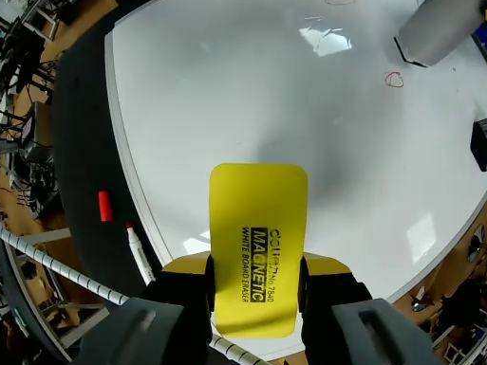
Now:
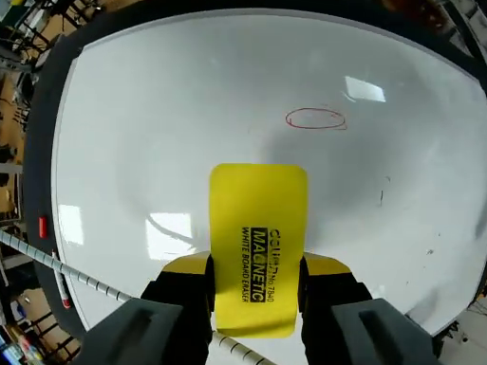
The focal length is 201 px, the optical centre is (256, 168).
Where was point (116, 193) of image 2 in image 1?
[226, 75]
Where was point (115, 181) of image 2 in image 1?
[220, 67]
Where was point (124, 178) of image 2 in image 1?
[231, 60]
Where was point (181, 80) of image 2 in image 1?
out of view
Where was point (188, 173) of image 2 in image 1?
[289, 37]
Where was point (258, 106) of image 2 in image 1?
out of view
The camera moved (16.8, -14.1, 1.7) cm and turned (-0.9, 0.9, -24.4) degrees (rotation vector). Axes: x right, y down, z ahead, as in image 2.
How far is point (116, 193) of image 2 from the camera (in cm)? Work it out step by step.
In image 1: (226, 75)
Lens distortion: too large to triangulate
Depth ≈ 18.6 cm
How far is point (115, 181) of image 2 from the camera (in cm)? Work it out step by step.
In image 1: (220, 67)
Lens distortion: too large to triangulate
Depth ≈ 18.7 cm
